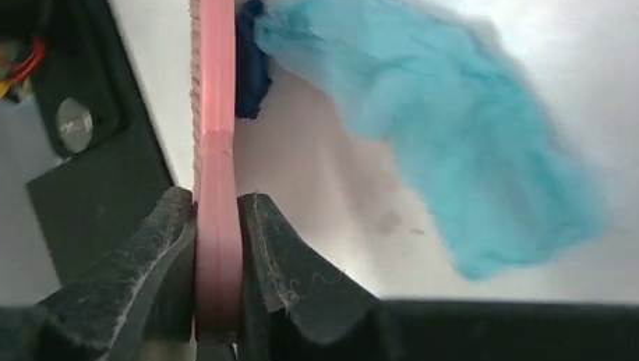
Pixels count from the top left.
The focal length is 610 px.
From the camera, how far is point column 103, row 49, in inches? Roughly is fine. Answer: 12 inches from the camera.
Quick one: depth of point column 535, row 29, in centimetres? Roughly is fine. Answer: Looks like 19 centimetres.
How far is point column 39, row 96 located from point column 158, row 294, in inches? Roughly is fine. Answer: approx 12 inches
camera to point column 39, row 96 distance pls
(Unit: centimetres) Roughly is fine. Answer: Looks like 33 centimetres.
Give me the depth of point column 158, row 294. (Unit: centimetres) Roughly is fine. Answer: About 8 centimetres from the camera.
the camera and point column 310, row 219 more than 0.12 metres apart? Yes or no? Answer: Yes.
